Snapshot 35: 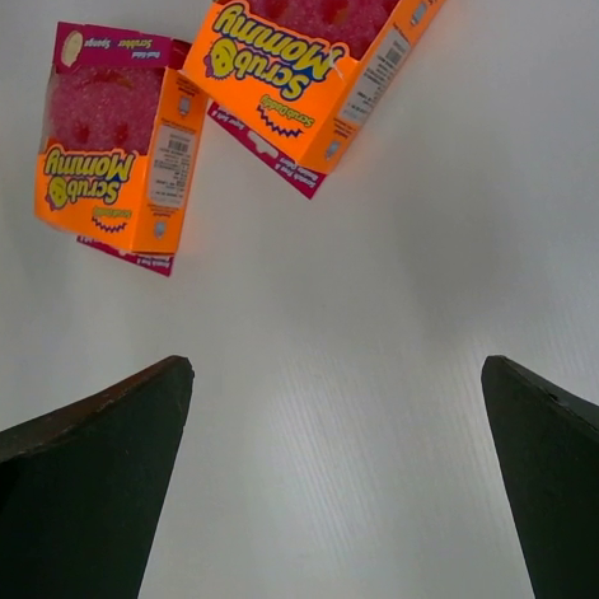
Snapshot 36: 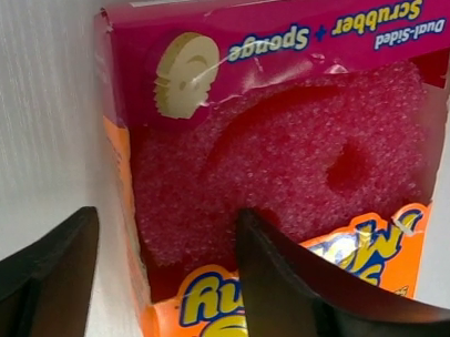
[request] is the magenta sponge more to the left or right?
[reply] right
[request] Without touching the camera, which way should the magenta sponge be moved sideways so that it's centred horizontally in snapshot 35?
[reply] right
